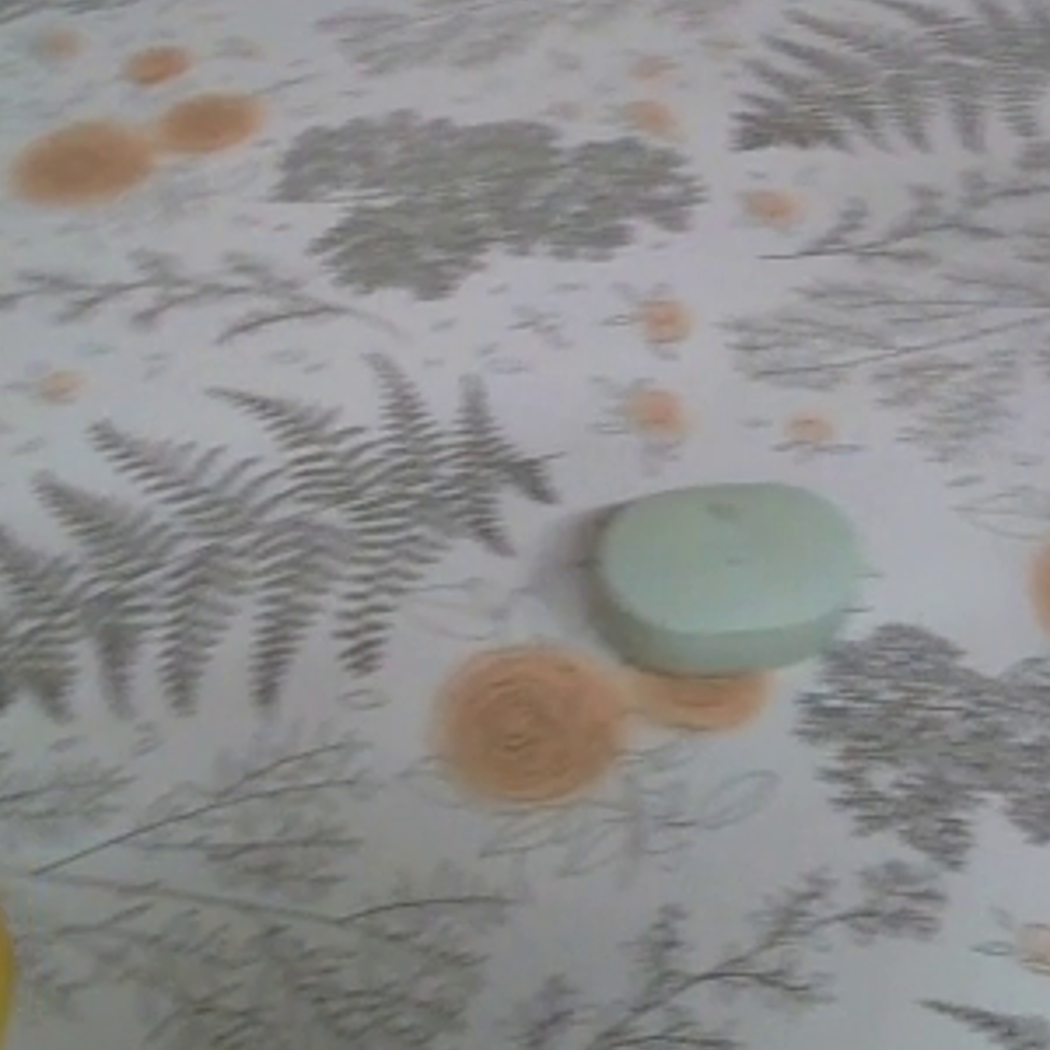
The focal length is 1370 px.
Query: Edge to edge, how wide is the pale green rounded plastic pebble at pixel 726,575? (in centimetres) A rough figure will do. Say it as you would aloud.
Result: four centimetres
Query: the depth at the pale green rounded plastic pebble at pixel 726,575? (in centimetres) A rough figure will do. Say it as you would aloud.
Result: thirty centimetres
Query: How big is the pale green rounded plastic pebble at pixel 726,575 along its longest side? (in centimetres) A rough figure will do. Say it as you would aloud.
Result: six centimetres
